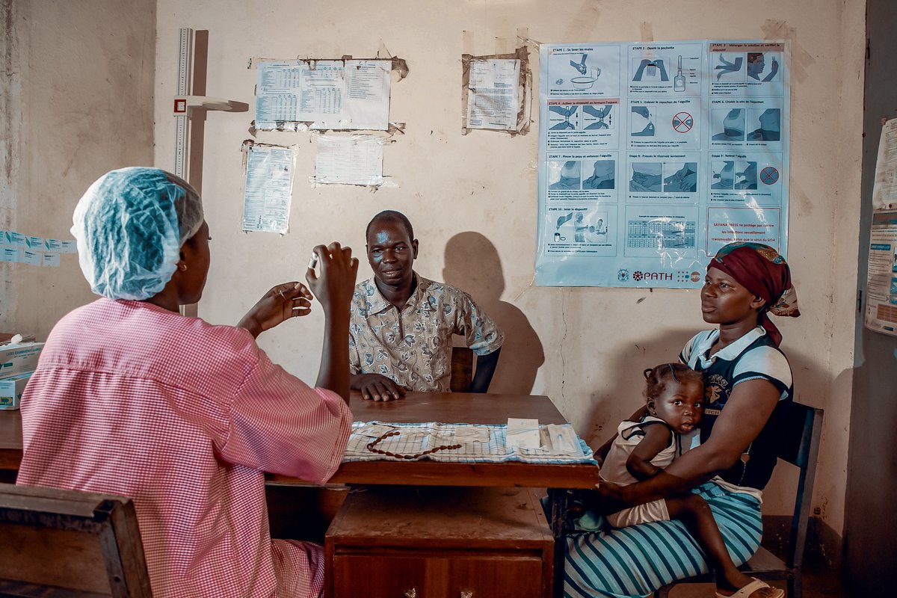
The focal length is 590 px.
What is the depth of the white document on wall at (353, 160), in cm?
333.8
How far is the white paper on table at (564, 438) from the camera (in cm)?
164.0
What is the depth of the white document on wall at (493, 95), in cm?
324.6
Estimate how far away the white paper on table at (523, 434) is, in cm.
169.6
